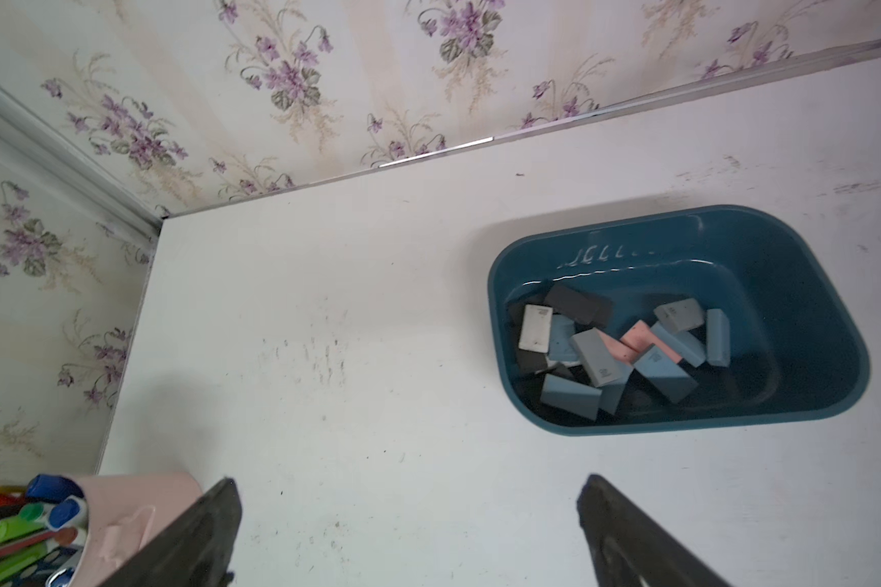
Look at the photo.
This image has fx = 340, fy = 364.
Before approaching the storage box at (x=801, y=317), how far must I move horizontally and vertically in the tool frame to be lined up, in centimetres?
30.4 cm right; 4.3 cm down
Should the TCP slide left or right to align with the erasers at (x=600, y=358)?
Right
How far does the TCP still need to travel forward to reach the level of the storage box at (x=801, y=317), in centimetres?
17.0 cm
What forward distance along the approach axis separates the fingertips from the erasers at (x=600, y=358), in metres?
0.178 m
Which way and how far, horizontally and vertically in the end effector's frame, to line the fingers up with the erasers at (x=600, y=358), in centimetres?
16.1 cm right; 8.5 cm down
